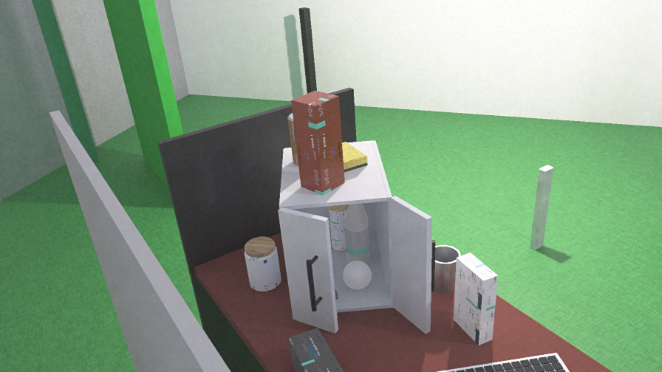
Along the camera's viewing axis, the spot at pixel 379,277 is 1.39 m out.
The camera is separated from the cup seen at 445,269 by 1.28 m.
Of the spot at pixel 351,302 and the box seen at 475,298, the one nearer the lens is the box seen at 475,298.
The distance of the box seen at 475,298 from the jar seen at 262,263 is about 0.51 m.
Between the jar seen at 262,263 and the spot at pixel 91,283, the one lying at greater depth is the spot at pixel 91,283.
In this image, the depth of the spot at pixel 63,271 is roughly 2.63 m.
